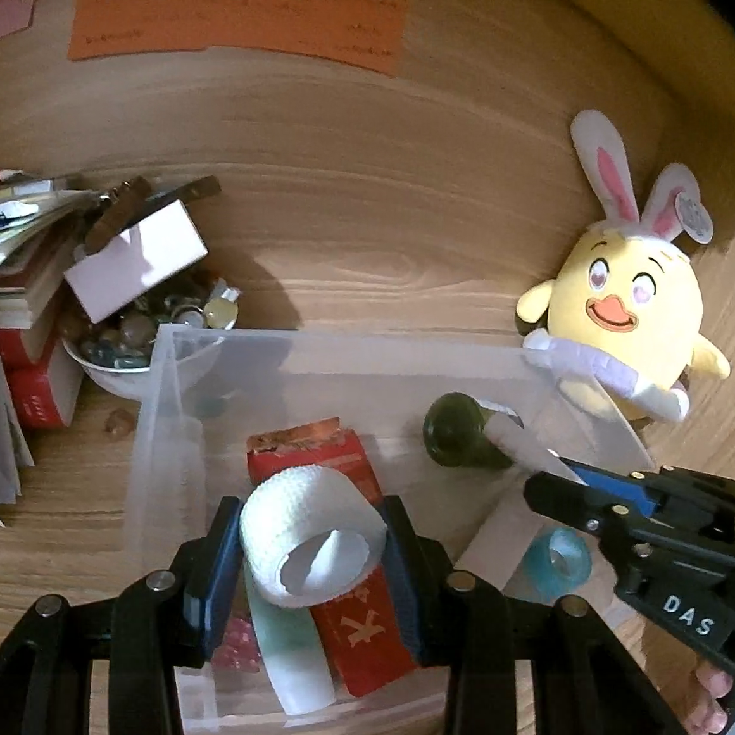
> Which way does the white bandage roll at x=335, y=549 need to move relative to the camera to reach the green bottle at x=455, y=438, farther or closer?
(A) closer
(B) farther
B
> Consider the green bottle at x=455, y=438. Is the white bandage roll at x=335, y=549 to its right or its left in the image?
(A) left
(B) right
A
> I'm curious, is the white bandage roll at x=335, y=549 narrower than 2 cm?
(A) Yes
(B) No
B
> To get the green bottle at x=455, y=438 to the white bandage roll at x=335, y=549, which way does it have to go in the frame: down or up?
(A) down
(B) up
A
